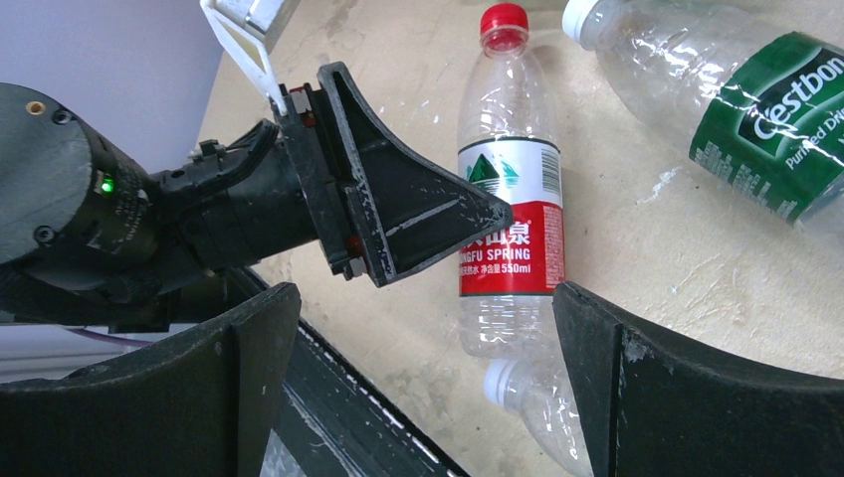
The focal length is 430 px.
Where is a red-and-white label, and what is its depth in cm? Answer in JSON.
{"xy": [514, 260], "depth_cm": 23.9}
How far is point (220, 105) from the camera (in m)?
0.642
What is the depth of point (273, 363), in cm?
12.5
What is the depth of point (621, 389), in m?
0.099
